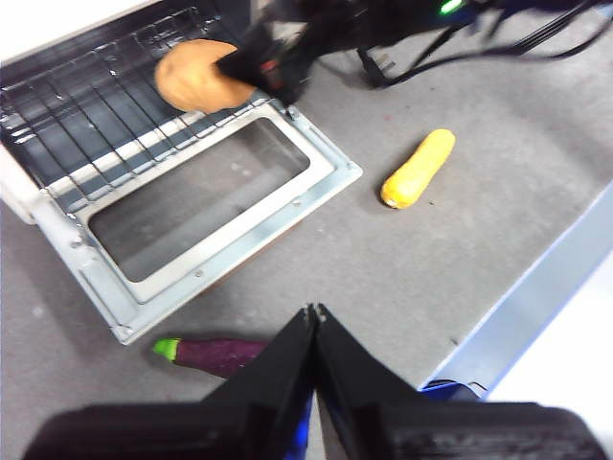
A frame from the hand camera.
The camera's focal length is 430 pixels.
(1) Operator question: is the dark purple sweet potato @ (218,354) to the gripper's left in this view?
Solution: yep
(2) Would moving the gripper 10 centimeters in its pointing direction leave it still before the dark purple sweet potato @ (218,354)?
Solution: yep
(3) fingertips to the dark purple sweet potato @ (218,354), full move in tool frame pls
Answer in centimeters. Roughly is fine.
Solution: 8 left, then 16 down, then 22 forward
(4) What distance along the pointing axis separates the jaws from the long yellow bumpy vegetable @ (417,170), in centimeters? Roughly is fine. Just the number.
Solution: 39
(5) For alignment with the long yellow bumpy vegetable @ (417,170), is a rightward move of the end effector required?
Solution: yep
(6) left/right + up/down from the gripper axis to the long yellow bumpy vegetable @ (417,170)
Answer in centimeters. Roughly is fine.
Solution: 12 right, then 4 down
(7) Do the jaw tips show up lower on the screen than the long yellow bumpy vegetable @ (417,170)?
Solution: yep
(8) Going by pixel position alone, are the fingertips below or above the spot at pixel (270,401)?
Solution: above
